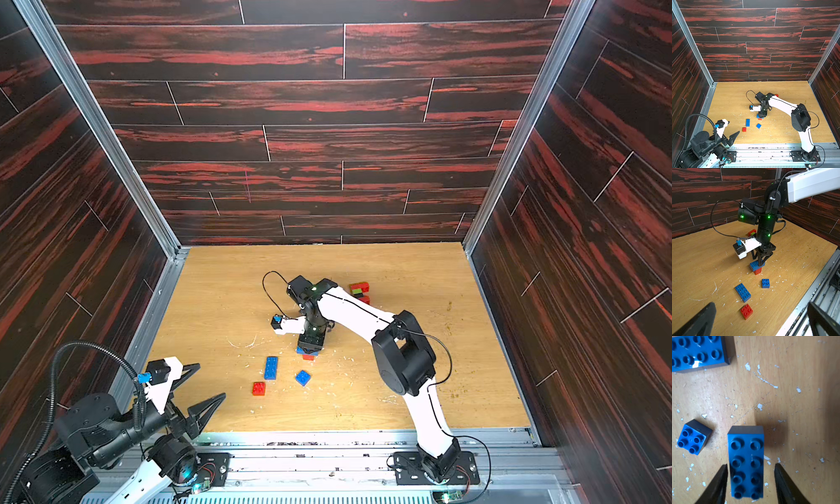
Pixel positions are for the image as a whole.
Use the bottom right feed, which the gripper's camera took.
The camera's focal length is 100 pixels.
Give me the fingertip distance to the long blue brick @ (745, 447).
The long blue brick @ (745, 447) lies roughly 0.9 in from the fingertips.
